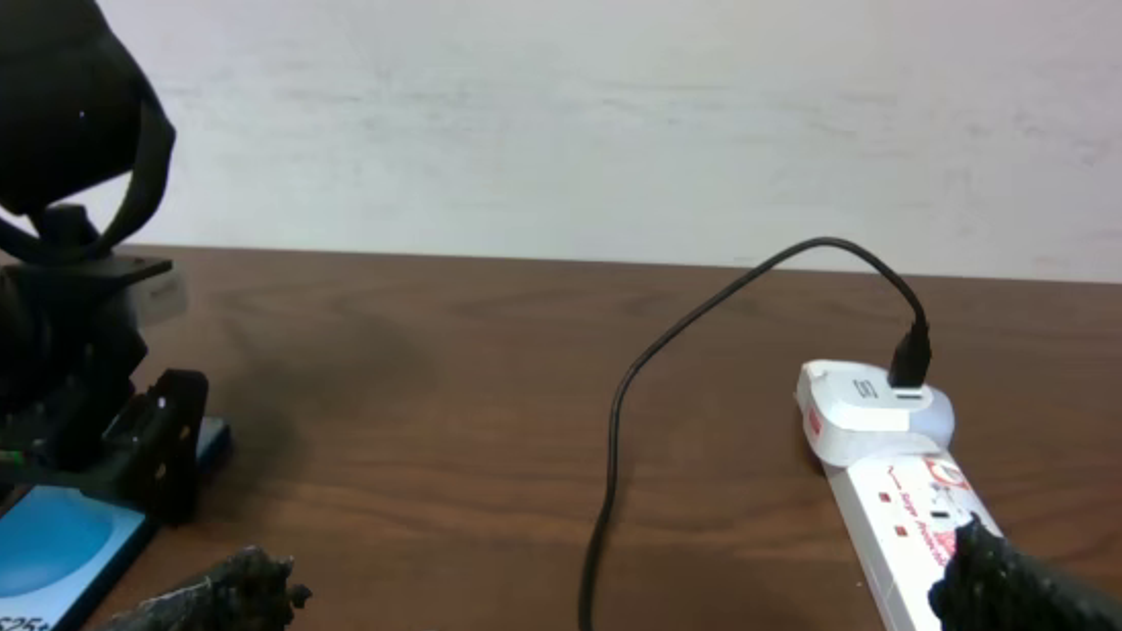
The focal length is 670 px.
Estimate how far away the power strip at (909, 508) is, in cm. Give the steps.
Actual size: about 6.1 cm
Edge pixels: (851, 533), (970, 484)
Apparent size = sqrt((970 - 851)^2 + (533 - 484)^2) = 129 px
Depth = focal length * actual size / apparent size = 670 * 6.1 / 129 = 31.7 cm
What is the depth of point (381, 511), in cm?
33.7
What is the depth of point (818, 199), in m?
0.58
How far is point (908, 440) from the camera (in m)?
0.33
